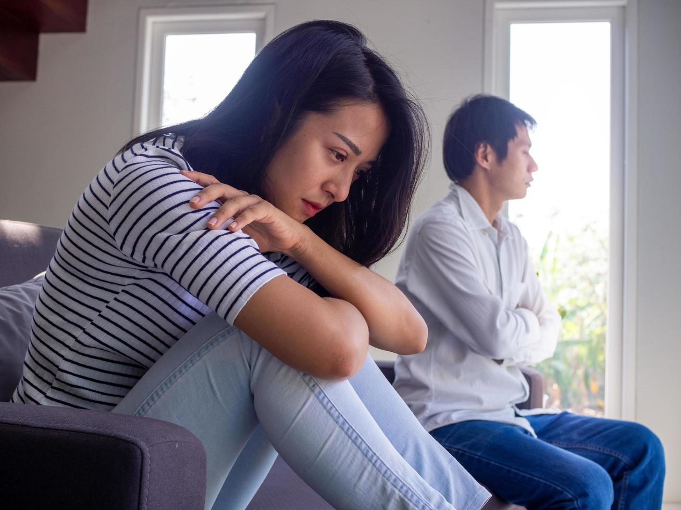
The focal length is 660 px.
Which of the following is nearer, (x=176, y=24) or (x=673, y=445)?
(x=673, y=445)

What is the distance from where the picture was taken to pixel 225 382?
2.92 ft

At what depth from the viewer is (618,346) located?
321 centimetres

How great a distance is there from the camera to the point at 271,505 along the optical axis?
125cm

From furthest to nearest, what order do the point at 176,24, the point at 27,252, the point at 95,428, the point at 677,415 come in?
the point at 176,24 > the point at 677,415 > the point at 27,252 > the point at 95,428

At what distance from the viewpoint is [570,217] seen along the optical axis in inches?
132

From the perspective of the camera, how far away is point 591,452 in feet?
5.77

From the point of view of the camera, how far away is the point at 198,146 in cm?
107

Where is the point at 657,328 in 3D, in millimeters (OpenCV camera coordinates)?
(1489, 347, 3119)

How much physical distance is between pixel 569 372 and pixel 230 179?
2.67 meters

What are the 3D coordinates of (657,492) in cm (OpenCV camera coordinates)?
(82, 62, 172)

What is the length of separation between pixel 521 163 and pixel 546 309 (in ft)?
1.53

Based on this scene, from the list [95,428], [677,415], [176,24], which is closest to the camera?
[95,428]

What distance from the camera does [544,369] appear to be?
3.34 m

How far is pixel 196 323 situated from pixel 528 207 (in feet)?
8.68

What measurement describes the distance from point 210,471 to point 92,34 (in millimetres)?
3281

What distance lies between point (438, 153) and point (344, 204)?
6.66 feet

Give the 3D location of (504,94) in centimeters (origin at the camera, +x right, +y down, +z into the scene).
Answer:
(83, -81, 337)

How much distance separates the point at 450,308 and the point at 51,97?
2.85 metres

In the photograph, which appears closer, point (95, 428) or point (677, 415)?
point (95, 428)

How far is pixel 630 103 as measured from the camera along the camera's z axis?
3219 mm

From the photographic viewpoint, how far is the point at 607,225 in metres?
3.31

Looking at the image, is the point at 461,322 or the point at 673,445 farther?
the point at 673,445
